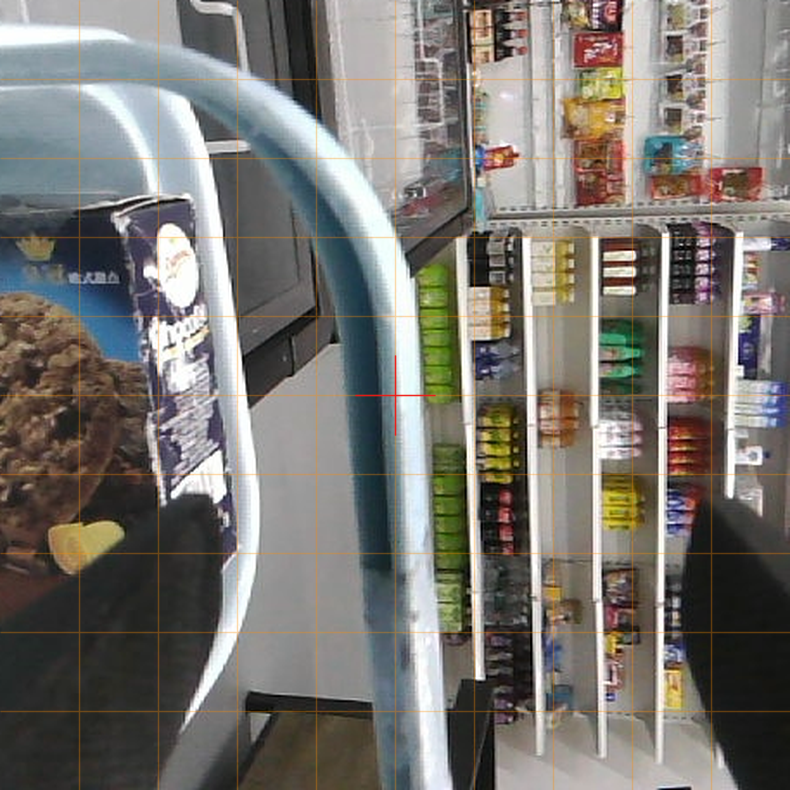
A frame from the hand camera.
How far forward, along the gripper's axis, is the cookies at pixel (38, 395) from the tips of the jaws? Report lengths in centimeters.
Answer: 12
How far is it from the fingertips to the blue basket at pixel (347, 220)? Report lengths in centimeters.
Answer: 5
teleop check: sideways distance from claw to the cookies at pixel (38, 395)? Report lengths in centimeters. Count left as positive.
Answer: 12
